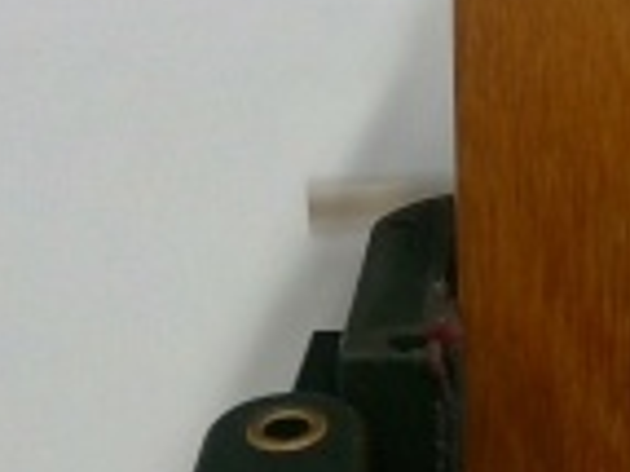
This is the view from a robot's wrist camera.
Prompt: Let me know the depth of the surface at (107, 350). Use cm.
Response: 29.1 cm.

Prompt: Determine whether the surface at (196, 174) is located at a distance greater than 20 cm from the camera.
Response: Yes.

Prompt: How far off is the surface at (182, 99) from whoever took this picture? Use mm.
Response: 354 mm.

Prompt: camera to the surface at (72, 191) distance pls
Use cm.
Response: 33.5 cm.

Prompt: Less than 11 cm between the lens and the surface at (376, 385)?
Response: Yes.

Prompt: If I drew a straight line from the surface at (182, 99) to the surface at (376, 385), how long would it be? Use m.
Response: 0.288 m.

